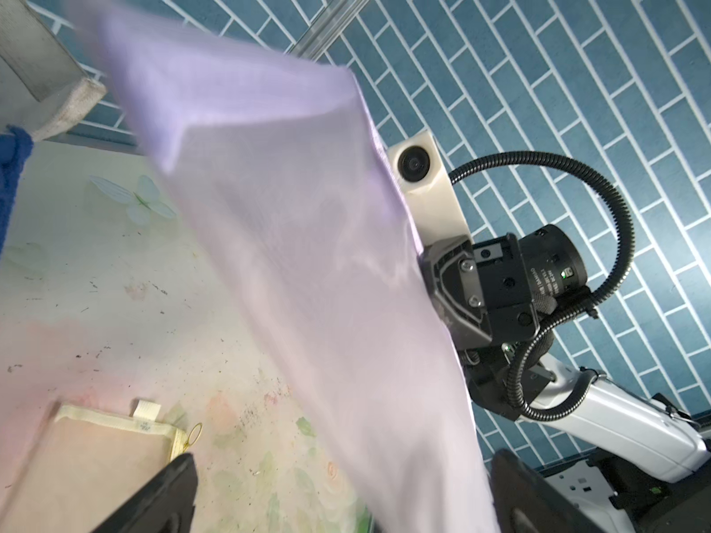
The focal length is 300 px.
less depth (the spot at pixel column 552, row 445 vs the spot at pixel column 565, row 108): spot at pixel column 565, row 108
camera proximity the spot at pixel column 588, row 508 vs the spot at pixel column 96, row 474: spot at pixel column 96, row 474
point-to-point distance the spot at pixel column 96, row 474–the spot at pixel column 588, row 508 (centimeters): 52.5
nearer the camera, the spot at pixel column 609, row 312 or the spot at pixel column 285, row 411: spot at pixel column 285, row 411
camera range to the spot at pixel column 222, row 515 (centimeters): 30.7
the spot at pixel column 285, row 411 distance from the spot at pixel column 552, row 445 (centimeters): 61.9
